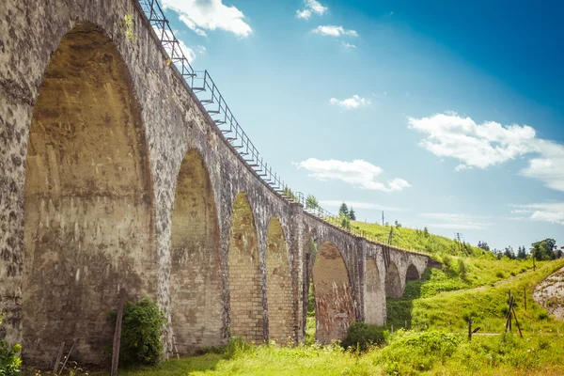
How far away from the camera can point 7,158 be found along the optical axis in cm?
469

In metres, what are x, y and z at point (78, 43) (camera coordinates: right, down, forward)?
(-3.16, -2.24, 7.40)

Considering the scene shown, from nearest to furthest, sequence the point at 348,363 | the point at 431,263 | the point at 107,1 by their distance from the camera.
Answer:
the point at 107,1, the point at 348,363, the point at 431,263

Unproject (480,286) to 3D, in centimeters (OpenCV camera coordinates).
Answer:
(1889, 933, 4528)

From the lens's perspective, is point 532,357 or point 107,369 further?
point 532,357

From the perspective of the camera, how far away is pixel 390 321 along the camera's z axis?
37250mm

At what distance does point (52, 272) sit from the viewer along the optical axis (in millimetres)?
8781

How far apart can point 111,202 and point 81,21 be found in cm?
360

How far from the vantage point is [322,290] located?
33.4 m

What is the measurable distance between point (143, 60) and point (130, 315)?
4.67 metres

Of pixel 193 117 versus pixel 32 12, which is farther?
pixel 193 117

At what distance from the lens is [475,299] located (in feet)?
121

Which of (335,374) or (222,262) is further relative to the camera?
(222,262)

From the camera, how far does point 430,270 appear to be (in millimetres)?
51062

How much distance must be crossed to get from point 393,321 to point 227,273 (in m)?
26.6

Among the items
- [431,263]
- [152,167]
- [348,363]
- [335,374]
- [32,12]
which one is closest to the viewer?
[32,12]

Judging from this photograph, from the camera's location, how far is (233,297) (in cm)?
1833

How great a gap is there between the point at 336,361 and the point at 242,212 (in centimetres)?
664

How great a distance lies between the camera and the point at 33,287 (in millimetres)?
8781

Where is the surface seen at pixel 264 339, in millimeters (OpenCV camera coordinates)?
(-654, 5713, 17938)

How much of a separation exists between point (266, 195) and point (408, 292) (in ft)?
93.7

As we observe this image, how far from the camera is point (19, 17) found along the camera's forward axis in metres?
4.91

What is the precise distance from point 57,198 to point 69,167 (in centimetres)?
65
